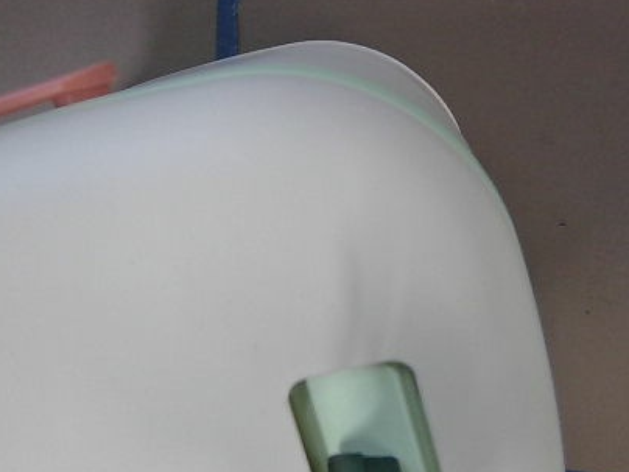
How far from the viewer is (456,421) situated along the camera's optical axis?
14.6 cm

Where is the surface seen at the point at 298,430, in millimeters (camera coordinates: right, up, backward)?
(-3, -40, -147)

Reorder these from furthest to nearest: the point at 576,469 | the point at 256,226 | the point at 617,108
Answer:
the point at 576,469 → the point at 617,108 → the point at 256,226

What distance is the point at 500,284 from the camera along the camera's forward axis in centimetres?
14.5

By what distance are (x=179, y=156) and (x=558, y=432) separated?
10.3cm

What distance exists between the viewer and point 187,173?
13.7 cm

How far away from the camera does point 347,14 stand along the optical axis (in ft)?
0.97

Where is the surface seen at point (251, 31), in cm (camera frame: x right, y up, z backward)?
(-2.7, 8.6, -30.3)

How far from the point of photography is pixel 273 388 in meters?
0.14

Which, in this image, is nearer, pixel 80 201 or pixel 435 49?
pixel 80 201

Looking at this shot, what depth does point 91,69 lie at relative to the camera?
1.045 feet

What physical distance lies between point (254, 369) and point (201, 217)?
0.03 m

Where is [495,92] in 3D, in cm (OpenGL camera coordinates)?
(7.5, 6.0, -29.9)

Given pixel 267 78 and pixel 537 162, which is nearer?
pixel 267 78

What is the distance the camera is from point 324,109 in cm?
14.0

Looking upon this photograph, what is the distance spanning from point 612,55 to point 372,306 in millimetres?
204

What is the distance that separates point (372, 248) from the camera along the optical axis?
0.448 feet

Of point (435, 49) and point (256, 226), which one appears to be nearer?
point (256, 226)

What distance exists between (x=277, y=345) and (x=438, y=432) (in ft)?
0.12

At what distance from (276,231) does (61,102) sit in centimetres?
7.2

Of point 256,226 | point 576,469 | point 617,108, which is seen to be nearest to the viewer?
point 256,226

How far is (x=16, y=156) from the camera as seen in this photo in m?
0.15

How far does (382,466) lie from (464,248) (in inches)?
1.98
